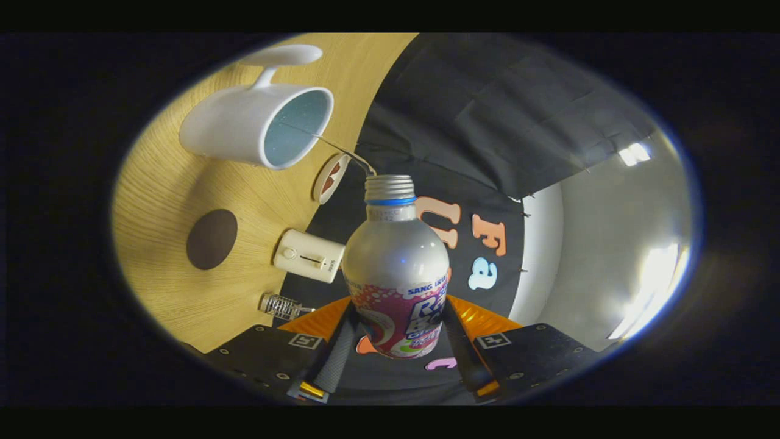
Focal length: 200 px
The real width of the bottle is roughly 59 millimeters.
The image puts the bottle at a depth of 96 millimeters.
